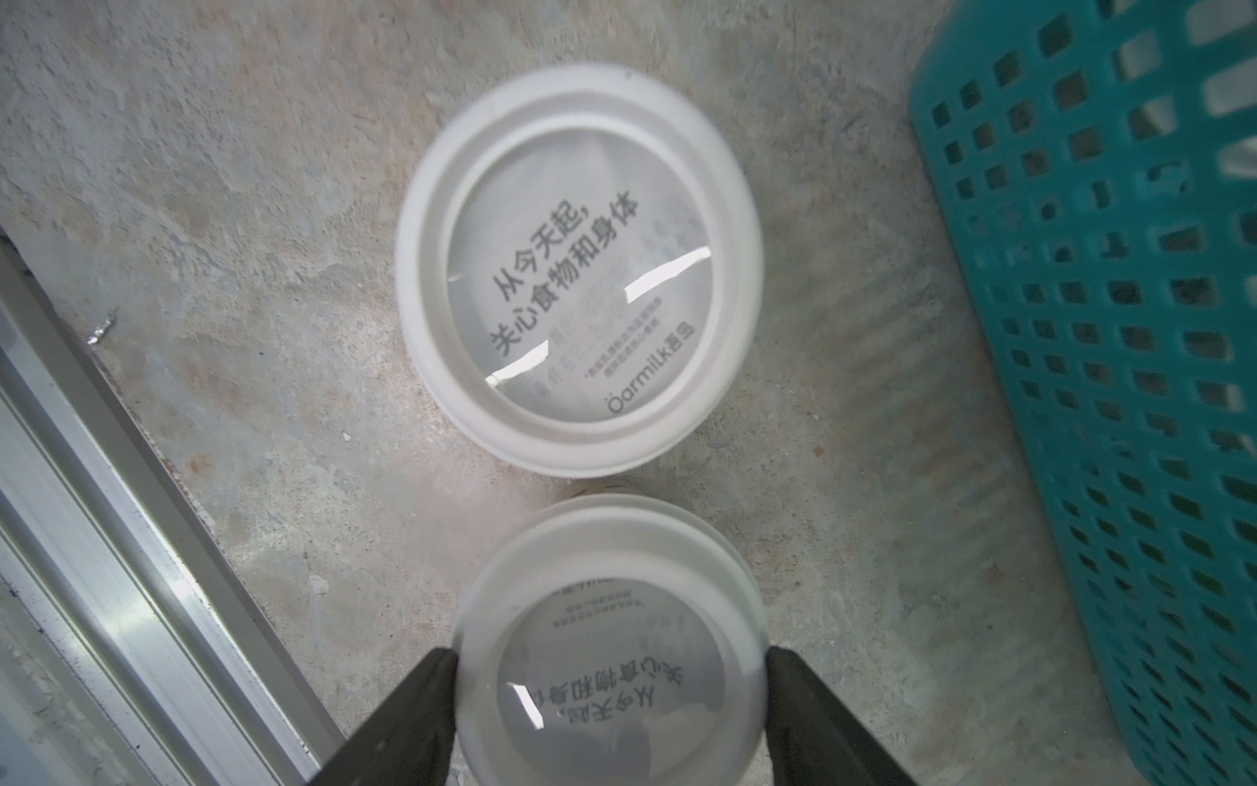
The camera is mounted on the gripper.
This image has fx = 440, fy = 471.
If the teal basket at x=1084, y=112 gets towed away from the middle of the image, which side goes last, right or left?

left

Hooking the teal basket at x=1084, y=112 and towing it rightward across the picture would take it which way, away from the centre or toward the centre?

away from the centre

